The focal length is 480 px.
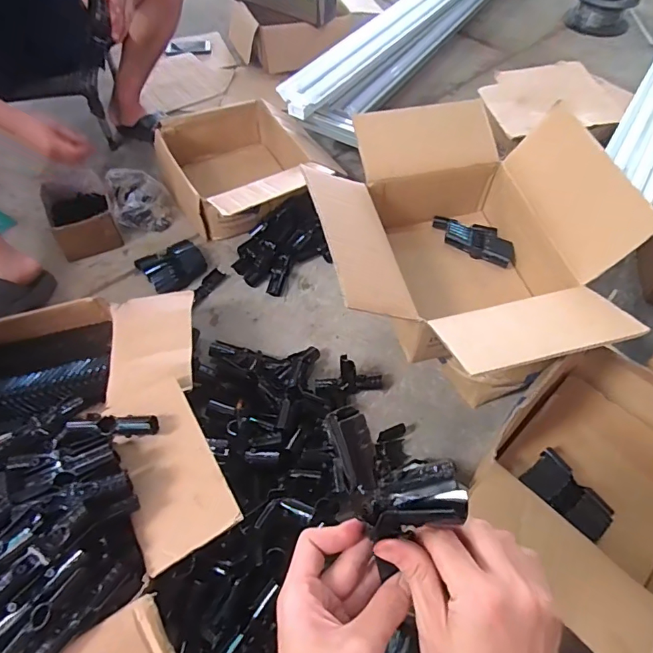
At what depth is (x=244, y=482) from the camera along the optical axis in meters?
0.73

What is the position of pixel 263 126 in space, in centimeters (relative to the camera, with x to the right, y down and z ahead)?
(-17.4, -55.2, 132.8)

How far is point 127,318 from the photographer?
2.787 ft

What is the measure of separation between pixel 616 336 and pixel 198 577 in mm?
649

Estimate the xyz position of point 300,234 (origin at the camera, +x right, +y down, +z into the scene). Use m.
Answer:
(-0.060, -0.211, 1.100)

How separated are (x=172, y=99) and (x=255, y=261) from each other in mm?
835

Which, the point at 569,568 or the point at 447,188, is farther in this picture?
the point at 447,188

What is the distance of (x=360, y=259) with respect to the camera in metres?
0.72

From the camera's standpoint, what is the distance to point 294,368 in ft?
2.80

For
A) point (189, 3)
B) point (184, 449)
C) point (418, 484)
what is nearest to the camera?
point (418, 484)

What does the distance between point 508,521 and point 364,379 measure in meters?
0.38

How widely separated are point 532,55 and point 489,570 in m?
1.87

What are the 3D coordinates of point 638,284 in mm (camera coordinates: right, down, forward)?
(706, -94, 1070)

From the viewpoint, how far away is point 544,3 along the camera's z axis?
187.8 centimetres

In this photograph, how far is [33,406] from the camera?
851 millimetres

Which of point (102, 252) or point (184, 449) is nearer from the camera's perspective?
point (184, 449)

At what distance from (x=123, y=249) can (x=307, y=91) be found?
591 millimetres

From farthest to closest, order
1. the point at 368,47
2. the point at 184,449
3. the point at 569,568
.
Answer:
the point at 368,47 → the point at 184,449 → the point at 569,568

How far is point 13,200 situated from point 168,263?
23.36 inches

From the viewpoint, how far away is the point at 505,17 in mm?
1815

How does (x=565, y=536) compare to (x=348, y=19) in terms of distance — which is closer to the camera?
(x=565, y=536)

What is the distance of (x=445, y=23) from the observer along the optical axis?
156.2 cm

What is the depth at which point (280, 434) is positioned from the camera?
0.79 m
